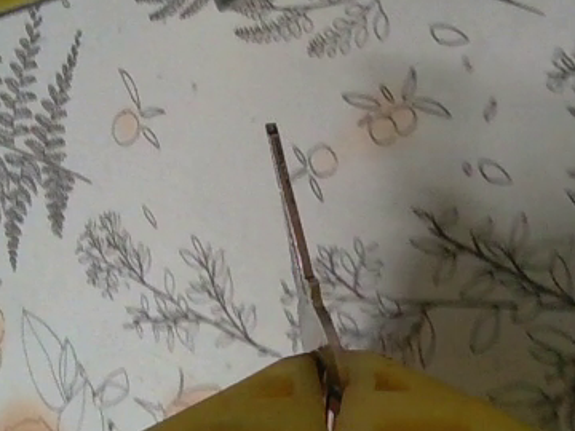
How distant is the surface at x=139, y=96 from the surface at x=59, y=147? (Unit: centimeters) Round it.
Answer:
3 cm
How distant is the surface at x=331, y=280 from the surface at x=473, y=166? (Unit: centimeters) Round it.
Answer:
3 cm
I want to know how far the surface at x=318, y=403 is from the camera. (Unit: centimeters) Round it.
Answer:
8 cm
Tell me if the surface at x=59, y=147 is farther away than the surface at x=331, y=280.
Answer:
yep
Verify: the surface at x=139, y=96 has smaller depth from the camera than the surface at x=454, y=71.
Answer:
nope
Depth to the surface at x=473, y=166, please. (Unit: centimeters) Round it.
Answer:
10 cm
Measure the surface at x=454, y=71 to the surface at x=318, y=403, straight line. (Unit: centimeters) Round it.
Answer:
5 cm
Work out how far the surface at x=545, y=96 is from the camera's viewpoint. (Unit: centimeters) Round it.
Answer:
9 cm
